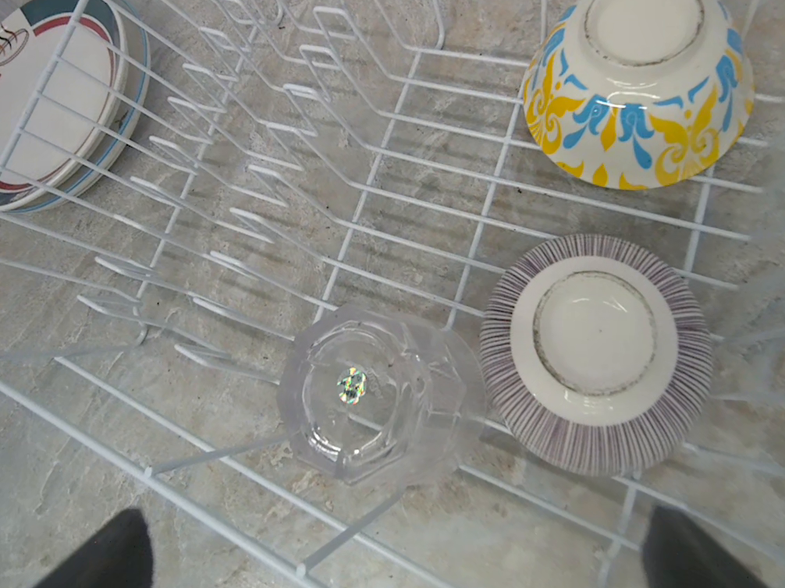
If a printed copy of the photo were rotated by 180 degrees twice, where would the yellow bowl located at column 638, row 84 be, left or right?
right
If x were measured rightward from the left edge, which of the striped bowl located at column 593, row 355 and the image centre would have the higher x, the object or the centre?
the object
Does the left side of the frame lie nearer to the striped bowl located at column 593, row 355 than the right side does?
no
Suppose a robot must pull the yellow bowl located at column 638, row 84, not push it, so it ends up further off-centre in the image. Which side of the yellow bowl located at column 638, row 84 should the gripper hold, right or left?
right
